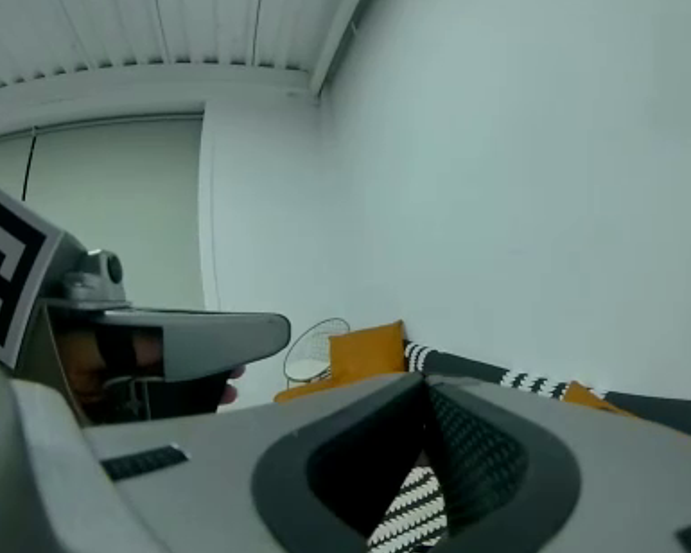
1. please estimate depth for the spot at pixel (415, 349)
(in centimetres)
Its depth is about 122.7 cm.
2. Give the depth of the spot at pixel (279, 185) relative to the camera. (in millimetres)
Around 2178 mm.
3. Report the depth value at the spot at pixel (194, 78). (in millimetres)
Roughly 1913 mm from the viewpoint.
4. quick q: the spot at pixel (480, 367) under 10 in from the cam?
no
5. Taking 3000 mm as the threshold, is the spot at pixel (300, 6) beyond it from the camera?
no
